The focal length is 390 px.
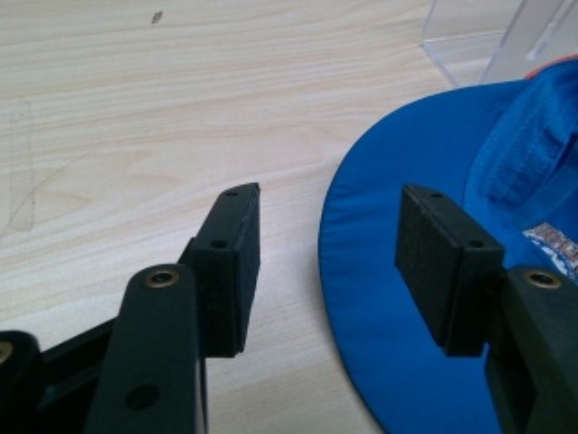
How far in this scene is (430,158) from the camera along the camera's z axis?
166mm

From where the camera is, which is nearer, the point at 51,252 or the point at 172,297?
the point at 172,297

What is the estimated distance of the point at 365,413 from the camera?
0.139 m

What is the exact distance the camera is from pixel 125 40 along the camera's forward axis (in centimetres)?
25.2

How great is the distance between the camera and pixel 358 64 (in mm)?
253

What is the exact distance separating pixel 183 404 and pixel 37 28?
0.289m

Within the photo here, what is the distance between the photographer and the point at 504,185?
172 millimetres

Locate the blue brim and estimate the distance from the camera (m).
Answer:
(374, 272), 0.159 m

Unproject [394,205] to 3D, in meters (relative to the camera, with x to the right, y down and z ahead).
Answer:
(0.044, -0.005, 0.162)

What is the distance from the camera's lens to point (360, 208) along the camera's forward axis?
15.8 centimetres

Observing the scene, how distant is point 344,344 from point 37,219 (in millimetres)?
143

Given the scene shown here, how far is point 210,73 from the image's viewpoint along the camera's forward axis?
0.784 ft

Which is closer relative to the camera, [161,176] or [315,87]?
[161,176]

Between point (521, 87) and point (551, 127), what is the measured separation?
2.4 cm

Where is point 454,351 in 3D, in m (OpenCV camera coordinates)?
(0.036, 0.029, 0.083)

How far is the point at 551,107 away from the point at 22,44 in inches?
11.61

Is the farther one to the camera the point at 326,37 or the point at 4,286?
the point at 326,37

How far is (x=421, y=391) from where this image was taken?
5.53 inches
